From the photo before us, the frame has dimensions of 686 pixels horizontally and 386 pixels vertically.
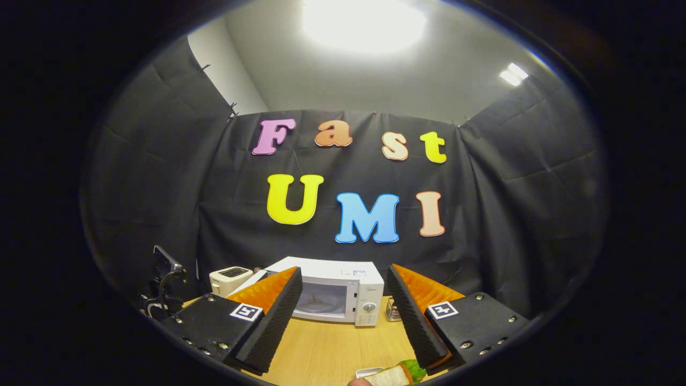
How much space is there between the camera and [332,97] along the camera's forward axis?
86.65 inches

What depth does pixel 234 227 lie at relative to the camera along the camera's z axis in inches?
33.32

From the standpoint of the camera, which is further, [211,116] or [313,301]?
[211,116]

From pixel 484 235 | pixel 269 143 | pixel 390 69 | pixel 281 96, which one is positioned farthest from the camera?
pixel 281 96

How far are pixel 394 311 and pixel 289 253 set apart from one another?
0.616 m

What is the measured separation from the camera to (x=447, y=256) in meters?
0.841

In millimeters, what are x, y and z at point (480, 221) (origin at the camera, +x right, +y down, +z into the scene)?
(853, 176, 819)

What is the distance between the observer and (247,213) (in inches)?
34.45

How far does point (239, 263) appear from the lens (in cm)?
80.1

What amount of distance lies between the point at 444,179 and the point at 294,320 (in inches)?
46.84

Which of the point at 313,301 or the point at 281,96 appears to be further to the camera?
the point at 281,96

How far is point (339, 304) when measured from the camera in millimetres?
538

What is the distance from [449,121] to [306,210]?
1479mm

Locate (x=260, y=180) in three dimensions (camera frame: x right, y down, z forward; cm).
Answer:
(-50.4, -10.9, 93.2)

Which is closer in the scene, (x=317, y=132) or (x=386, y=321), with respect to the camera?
(x=386, y=321)

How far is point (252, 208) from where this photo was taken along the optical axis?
885 millimetres

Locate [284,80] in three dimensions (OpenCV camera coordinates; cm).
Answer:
(-86.3, -186.8, 179.0)

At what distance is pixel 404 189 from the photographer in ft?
3.167

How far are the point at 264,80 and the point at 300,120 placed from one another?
168.3cm

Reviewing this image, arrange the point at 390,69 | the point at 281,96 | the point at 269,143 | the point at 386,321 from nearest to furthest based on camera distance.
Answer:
1. the point at 386,321
2. the point at 269,143
3. the point at 390,69
4. the point at 281,96

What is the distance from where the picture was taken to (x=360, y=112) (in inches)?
43.73

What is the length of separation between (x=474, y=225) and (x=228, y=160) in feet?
5.536

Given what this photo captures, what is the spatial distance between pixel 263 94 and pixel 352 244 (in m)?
2.746
